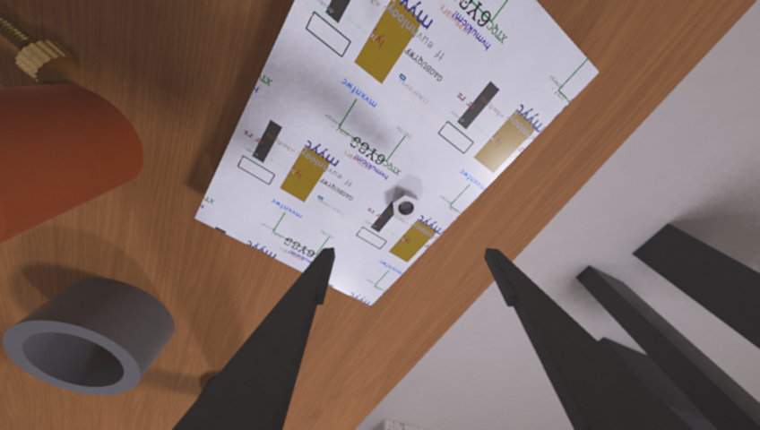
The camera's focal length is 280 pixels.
Operator: Do you know how far the fingertips are from the roll of tape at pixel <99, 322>, in inches?
Robot: About 10.7 inches
Operator: On which side, left or right, of the fingers is the book?
Robot: Left
Operator: From the wrist camera's point of view, how high or low is the book relative to the gripper's aim, in inches?
Robot: Up: 1.6 inches
Operator: State the lateral offset of the bolt with respect to the gripper tips. Answer in inches.
Robot: Left: 7.9 inches
Operator: Forward gap along the gripper's axis between gripper tips and the nut, in inches?
Robot: About 2.5 inches
Operator: How far must the end effector travel sideways and vertically to aim directly at the spot at pixel <107, 357>, in inches?
Robot: Left: 11.3 inches, down: 7.3 inches
Operator: The spot at pixel <454, 279>: lateral and vertical shift needed to align the TCP, in inches?
Robot: Right: 2.2 inches, down: 4.2 inches
